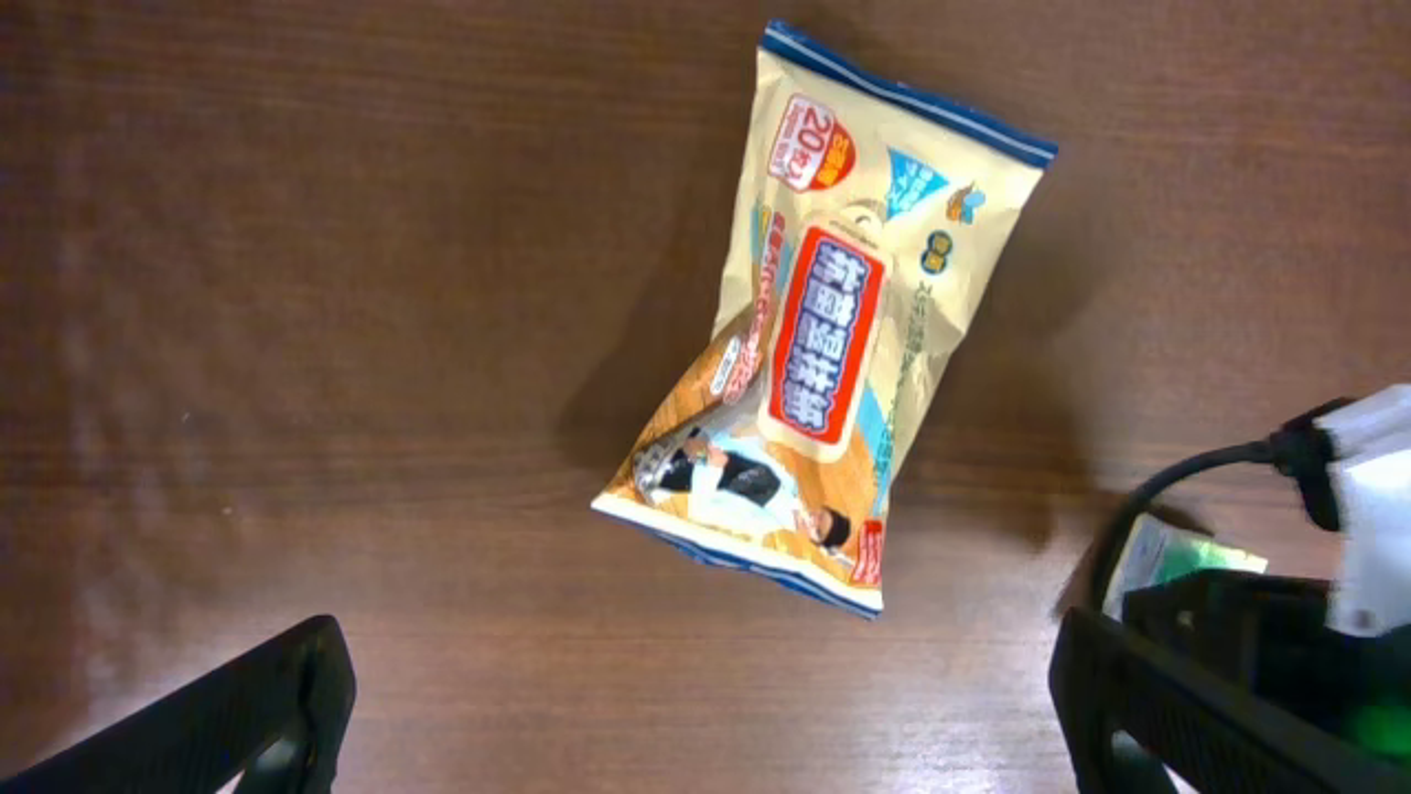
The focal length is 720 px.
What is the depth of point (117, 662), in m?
0.320
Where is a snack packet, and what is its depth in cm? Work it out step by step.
Position in the image: (889, 179)
Opposite edges: (728, 566), (911, 88)
Apparent size = sqrt((911 - 728)**2 + (566 - 88)**2) = 512 px
Physical size ~ 21.9 cm
Distance = focal length * physical size / apparent size = 720 * 21.9 / 512 = 30.8 cm
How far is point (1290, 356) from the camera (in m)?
0.354
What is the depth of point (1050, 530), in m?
0.352
